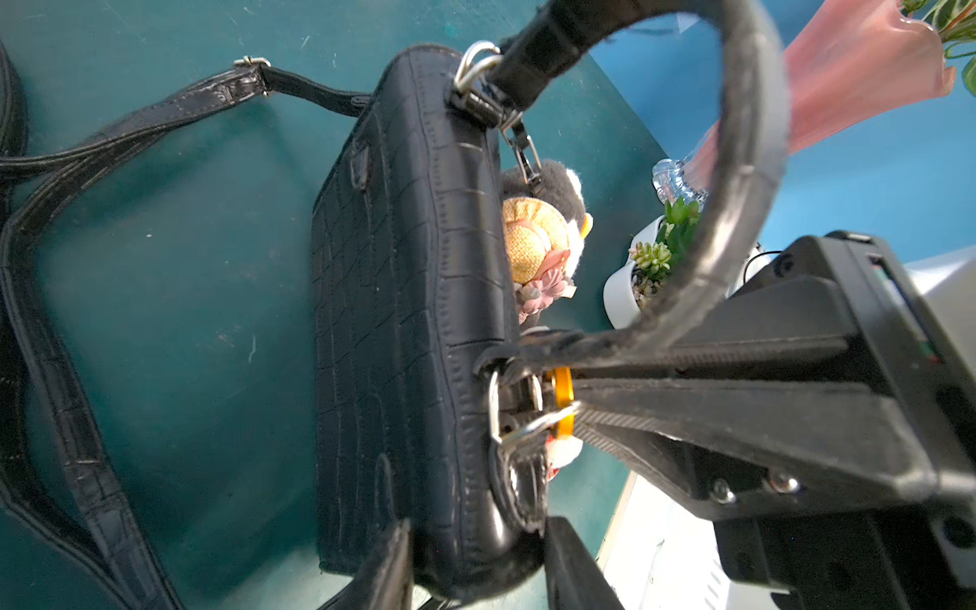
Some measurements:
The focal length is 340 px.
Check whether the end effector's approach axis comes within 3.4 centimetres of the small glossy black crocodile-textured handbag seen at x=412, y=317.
no
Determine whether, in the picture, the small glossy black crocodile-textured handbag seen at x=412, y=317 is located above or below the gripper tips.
above
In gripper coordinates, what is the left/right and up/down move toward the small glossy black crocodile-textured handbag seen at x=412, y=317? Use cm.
left 2.2 centimetres, up 4.1 centimetres
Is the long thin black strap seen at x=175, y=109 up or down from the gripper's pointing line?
up
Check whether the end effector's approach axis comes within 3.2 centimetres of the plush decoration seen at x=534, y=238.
no
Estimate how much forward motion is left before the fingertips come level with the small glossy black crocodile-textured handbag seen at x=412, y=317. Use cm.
approx. 3.1 centimetres
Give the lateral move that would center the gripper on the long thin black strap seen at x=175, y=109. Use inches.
left 6.7 inches
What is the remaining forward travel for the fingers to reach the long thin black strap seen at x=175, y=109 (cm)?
approx. 15.4 centimetres
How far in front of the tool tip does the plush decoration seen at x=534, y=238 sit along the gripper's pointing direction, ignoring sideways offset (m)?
approx. 0.099 metres
